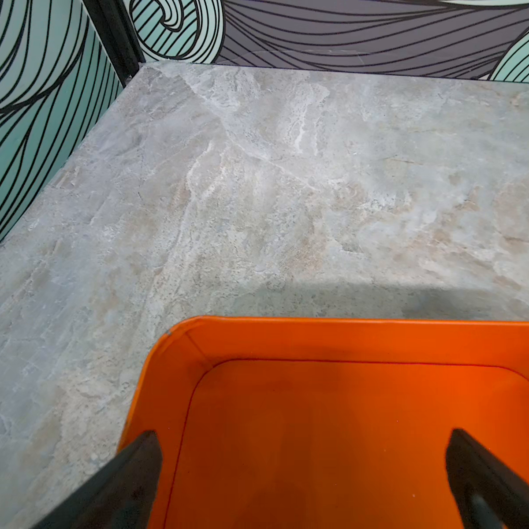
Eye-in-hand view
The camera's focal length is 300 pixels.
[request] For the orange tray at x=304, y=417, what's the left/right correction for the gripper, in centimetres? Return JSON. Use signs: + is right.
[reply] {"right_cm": 0.2}
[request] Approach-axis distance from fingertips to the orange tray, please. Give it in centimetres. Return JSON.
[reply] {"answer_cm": 4.2}
